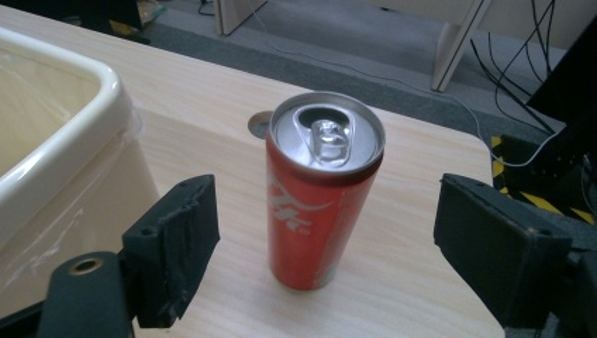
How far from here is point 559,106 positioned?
3.797ft

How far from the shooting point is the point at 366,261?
0.845 ft

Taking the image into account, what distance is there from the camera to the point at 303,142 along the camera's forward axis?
0.449ft

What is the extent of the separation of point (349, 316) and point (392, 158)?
0.175m

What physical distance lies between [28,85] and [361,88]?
4.716 ft

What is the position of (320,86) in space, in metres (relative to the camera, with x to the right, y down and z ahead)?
(0.111, -0.403, 1.473)

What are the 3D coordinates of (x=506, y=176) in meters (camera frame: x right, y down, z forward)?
(0.811, 0.025, 1.178)

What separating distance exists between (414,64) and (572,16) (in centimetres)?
67.6

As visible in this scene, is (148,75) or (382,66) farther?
(382,66)

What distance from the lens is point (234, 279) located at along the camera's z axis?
0.240 metres

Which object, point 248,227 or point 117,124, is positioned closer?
point 117,124

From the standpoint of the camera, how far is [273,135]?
13.7 centimetres

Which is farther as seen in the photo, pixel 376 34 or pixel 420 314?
pixel 376 34

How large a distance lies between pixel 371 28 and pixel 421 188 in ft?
6.083

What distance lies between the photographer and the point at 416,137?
1.183 ft

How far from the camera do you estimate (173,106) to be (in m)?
0.363

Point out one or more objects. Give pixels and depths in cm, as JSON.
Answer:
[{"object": "can", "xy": [323, 190], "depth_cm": 13.4}]

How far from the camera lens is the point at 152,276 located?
6.4 cm
